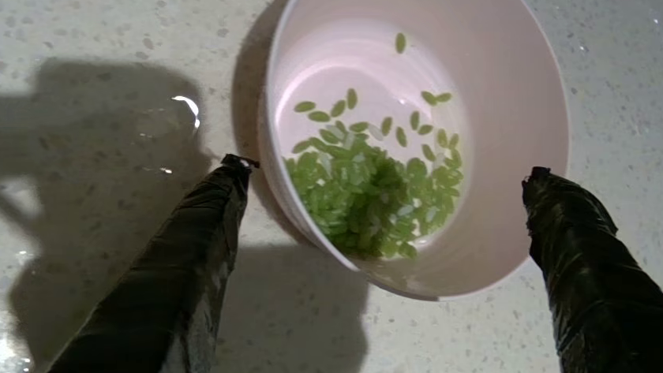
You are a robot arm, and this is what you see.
Depth comparison of the spot at (586,8) and the spot at (522,110): the farther is the spot at (586,8).
The scene depth at the spot at (509,135) is 21.8 centimetres.
The spot at (260,9) appears at a camera distance of 20.8 centimetres.
The depth of the spot at (406,0) is 20.5 centimetres.
